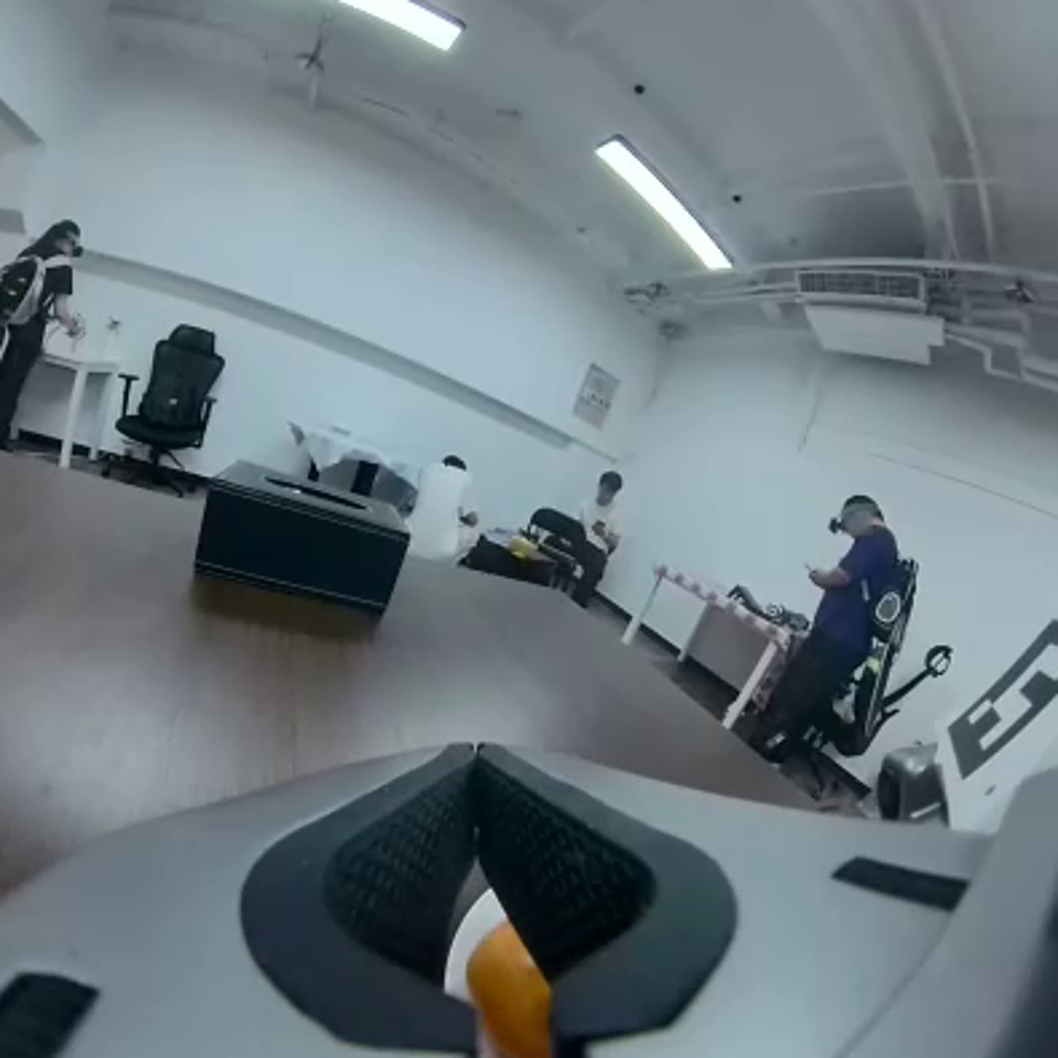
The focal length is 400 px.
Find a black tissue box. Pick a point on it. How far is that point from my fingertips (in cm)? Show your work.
Where the fingertips would meet: pixel (501, 725), depth ≈ 11.0 cm
Black tissue box: pixel (277, 531), depth ≈ 40.1 cm
Ahead = object depth - fingertip depth = 40.1 - 11.0 = 29.1 cm
Right of the fingertips ≈ -21.3 cm
Down from the fingertips ≈ -6.1 cm
Distance = √(ahead² + right² + down²) = √(29.1² + (-21.3)² + (-6.1)²) = 36.6 cm
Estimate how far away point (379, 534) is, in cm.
43.8
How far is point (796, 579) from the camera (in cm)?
282.6
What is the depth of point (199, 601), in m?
0.35
